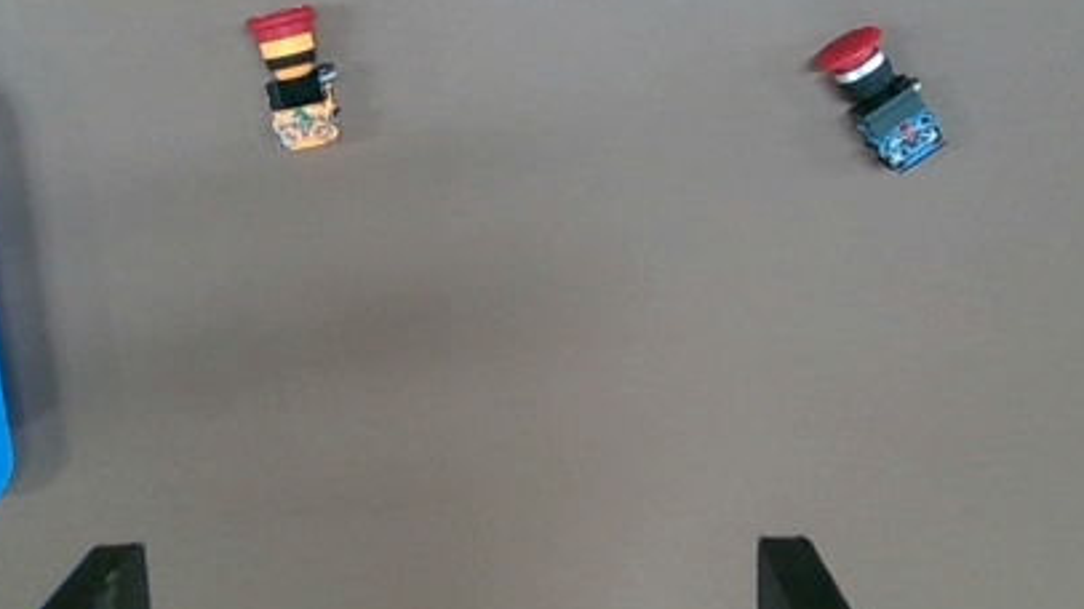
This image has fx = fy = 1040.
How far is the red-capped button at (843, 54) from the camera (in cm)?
54.3
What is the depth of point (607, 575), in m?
0.649
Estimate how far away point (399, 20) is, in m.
0.590
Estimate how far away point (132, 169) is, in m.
0.608
